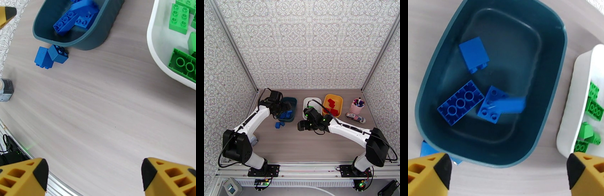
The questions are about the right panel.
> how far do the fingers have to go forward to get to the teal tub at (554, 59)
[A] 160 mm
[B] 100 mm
[A] 160 mm
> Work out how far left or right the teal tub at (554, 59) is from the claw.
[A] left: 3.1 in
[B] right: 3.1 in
[B] right: 3.1 in
